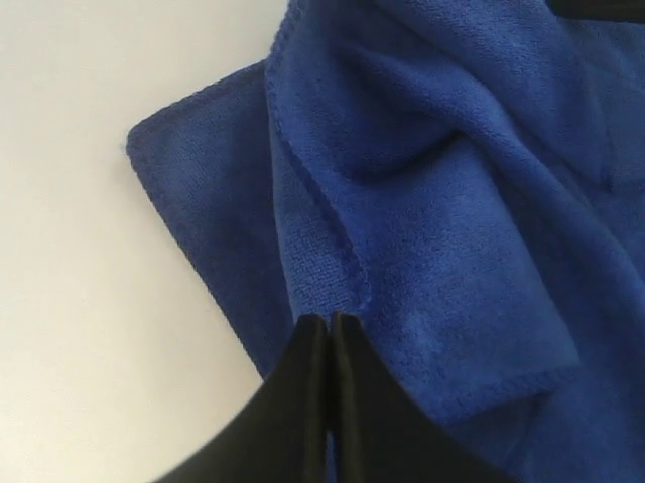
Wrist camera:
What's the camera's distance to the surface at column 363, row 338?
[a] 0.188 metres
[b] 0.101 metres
[b] 0.101 metres
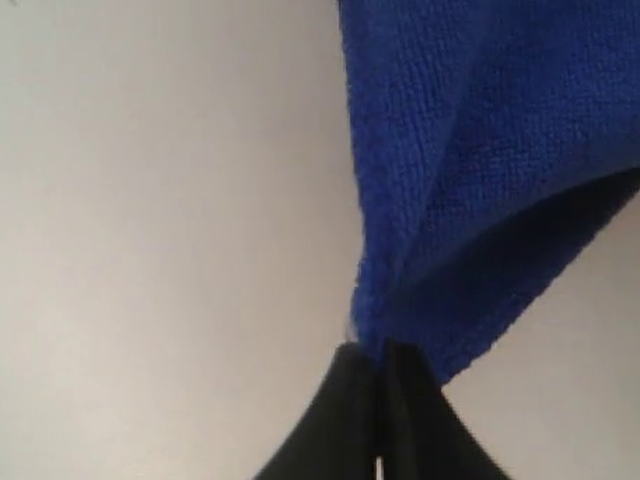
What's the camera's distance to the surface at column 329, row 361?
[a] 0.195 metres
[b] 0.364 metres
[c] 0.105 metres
[a] 0.195 metres
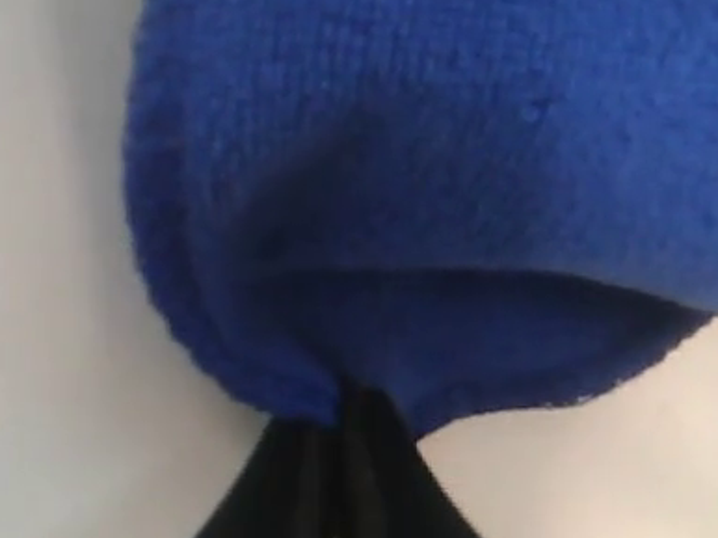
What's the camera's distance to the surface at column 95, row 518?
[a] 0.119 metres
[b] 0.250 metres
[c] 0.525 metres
[a] 0.119 metres
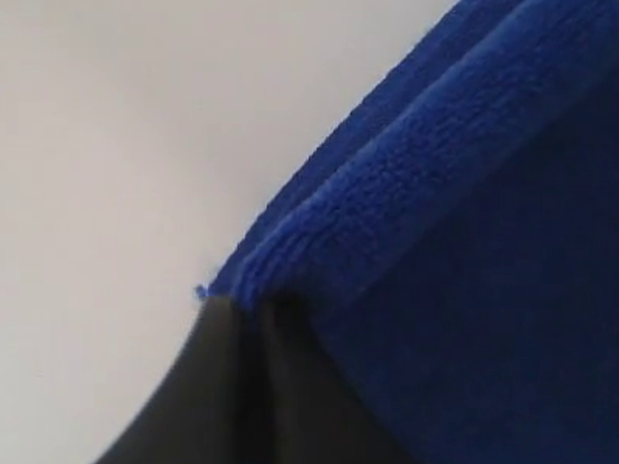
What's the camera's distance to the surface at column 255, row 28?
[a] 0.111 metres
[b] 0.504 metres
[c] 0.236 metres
[c] 0.236 metres
